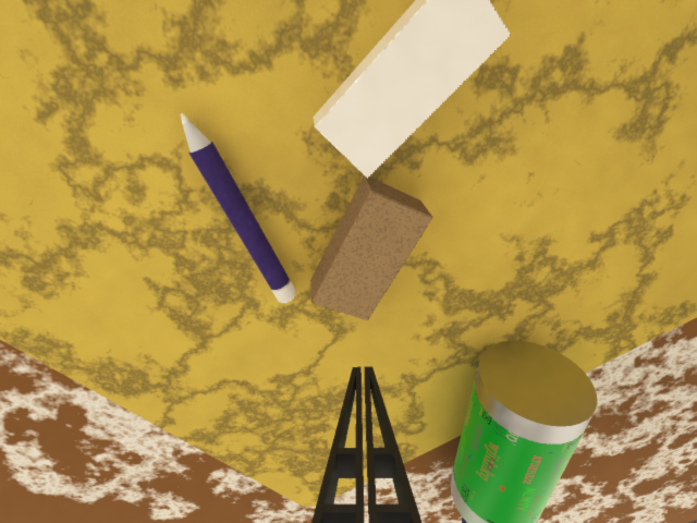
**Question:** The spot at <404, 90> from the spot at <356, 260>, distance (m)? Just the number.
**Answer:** 0.074

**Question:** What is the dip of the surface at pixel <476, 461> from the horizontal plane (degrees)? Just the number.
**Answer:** 70

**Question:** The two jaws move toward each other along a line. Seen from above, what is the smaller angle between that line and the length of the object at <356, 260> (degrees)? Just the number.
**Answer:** 62

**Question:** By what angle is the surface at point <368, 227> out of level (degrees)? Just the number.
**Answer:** 0

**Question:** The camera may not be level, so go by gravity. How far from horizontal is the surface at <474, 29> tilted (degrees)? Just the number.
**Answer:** 0

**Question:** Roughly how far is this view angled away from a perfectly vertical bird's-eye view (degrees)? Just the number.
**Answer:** 32

